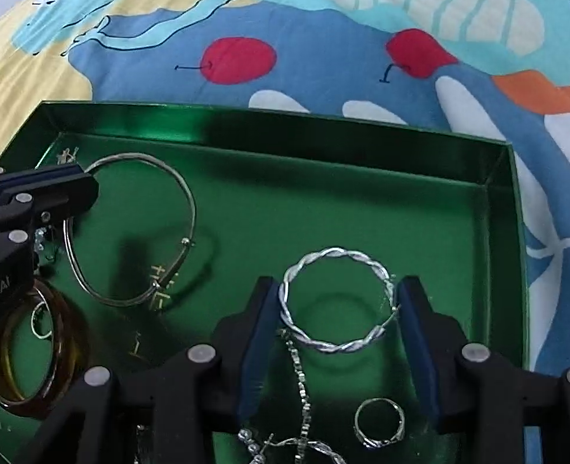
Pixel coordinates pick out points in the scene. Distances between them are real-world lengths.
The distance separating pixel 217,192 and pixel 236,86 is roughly nine centimetres.
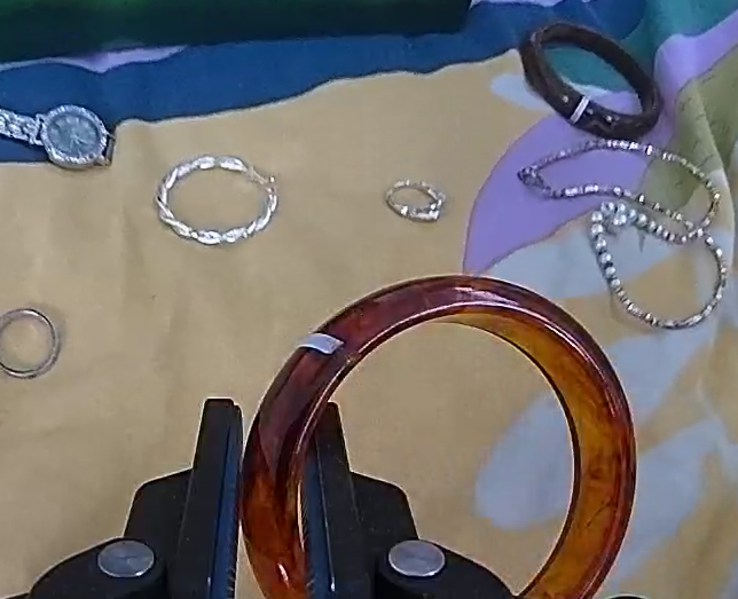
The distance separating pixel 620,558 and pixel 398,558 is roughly fourteen centimetres.
